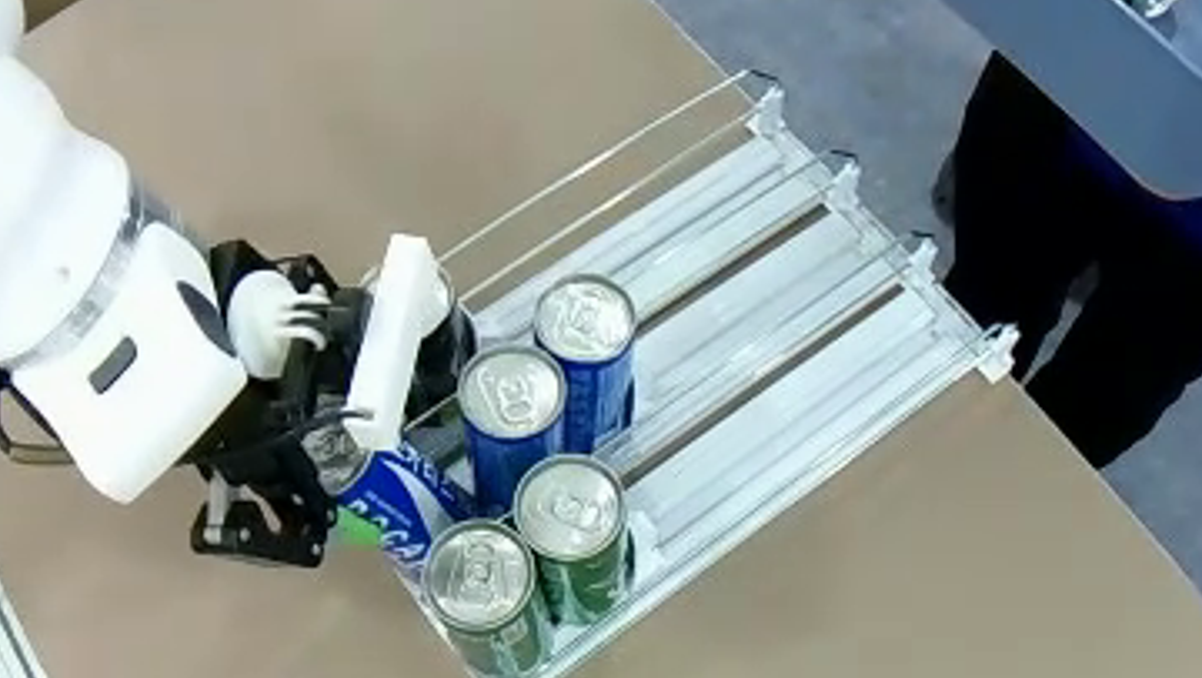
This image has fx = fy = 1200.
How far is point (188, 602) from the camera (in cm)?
65.5
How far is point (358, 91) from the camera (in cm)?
79.5
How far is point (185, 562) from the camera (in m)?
0.663
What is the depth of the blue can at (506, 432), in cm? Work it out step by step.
Real size ≈ 4.7 cm
Edge pixels: (465, 432), (562, 432)
Apparent size = 562 − 465 = 97 px
Distance from the camera = focal length × real size / apparent size = 1200 × 4.7 / 97 = 58.1 cm
